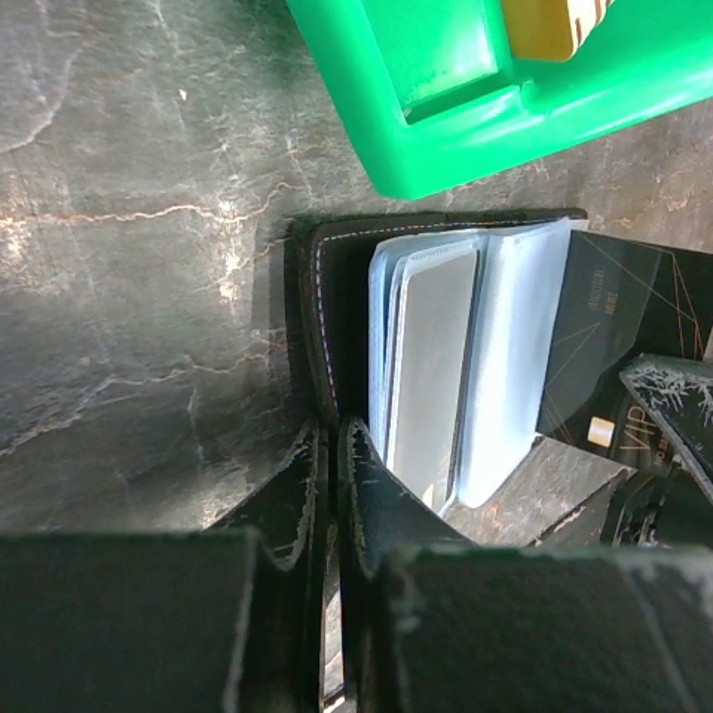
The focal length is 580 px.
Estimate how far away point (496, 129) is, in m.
0.095
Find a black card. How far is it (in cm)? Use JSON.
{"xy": [635, 297], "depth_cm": 20.5}
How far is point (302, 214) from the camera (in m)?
0.130
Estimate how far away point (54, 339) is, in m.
0.098
